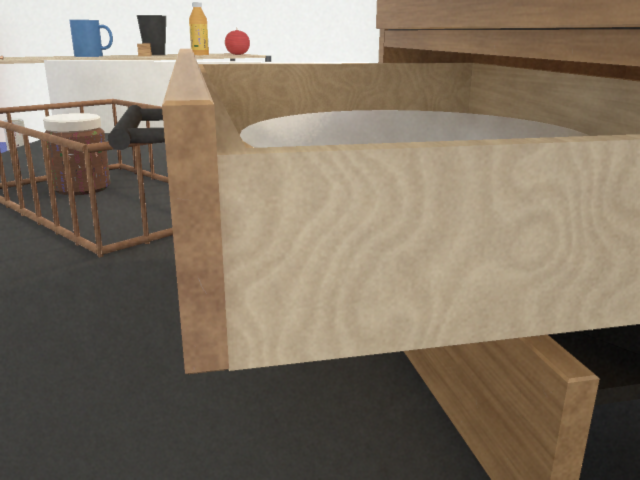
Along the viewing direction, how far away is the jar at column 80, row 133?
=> 70.7cm
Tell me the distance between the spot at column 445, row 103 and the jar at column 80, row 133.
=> 44.3cm
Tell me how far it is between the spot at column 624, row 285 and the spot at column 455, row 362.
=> 10.6cm
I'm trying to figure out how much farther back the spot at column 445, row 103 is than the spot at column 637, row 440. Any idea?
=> 38.2cm
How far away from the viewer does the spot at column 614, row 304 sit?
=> 18.5cm
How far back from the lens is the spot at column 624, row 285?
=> 18.3cm
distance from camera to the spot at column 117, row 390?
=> 33.5cm
